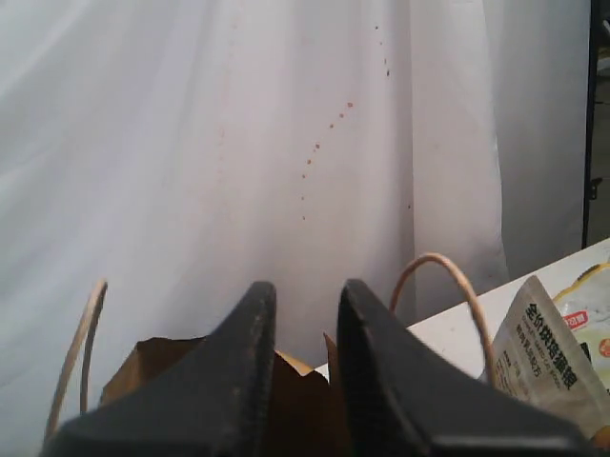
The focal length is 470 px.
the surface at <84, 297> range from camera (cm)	65.7
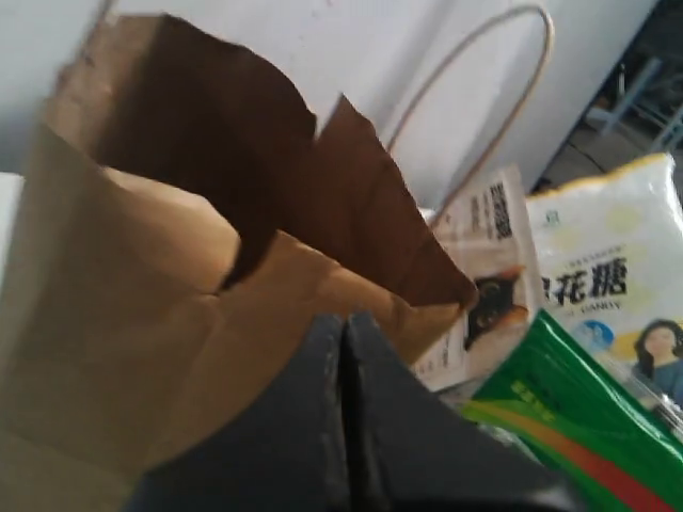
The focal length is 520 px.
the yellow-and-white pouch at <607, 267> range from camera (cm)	40.0
